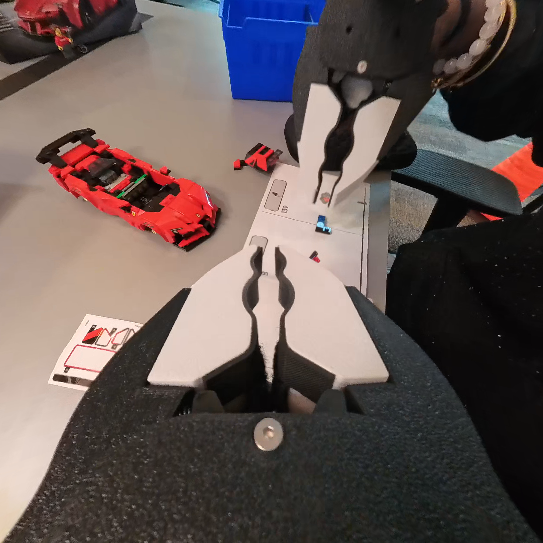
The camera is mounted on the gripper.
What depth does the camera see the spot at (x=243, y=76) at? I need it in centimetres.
36.3
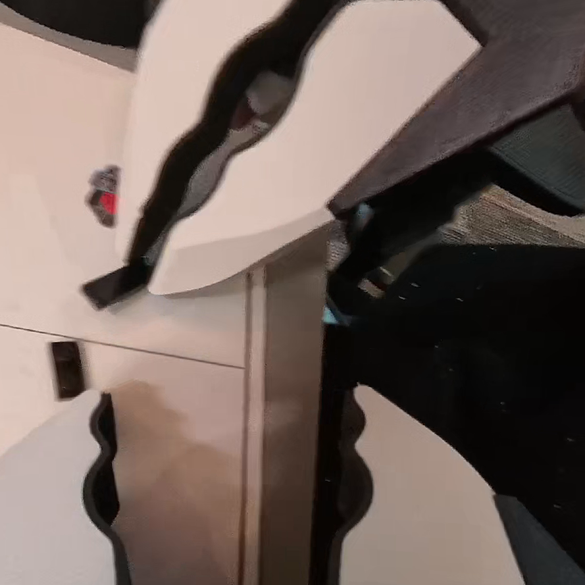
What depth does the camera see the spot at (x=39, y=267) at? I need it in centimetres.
14.9
